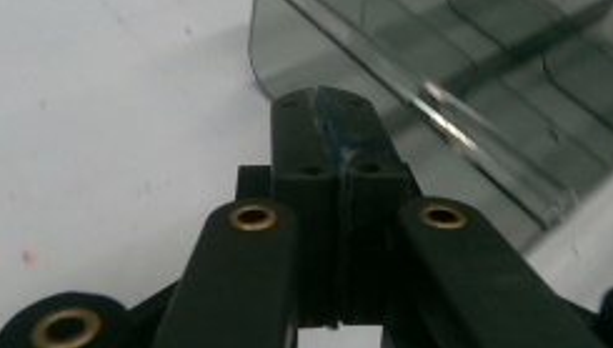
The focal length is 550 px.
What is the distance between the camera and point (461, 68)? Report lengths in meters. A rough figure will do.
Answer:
0.24 meters
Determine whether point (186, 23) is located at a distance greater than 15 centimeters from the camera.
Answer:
yes
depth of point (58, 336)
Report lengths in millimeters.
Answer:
61 millimeters
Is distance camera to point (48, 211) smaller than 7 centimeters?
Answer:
no
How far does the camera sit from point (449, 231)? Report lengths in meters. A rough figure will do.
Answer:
0.08 meters
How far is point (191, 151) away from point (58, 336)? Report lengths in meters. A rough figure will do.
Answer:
0.13 meters
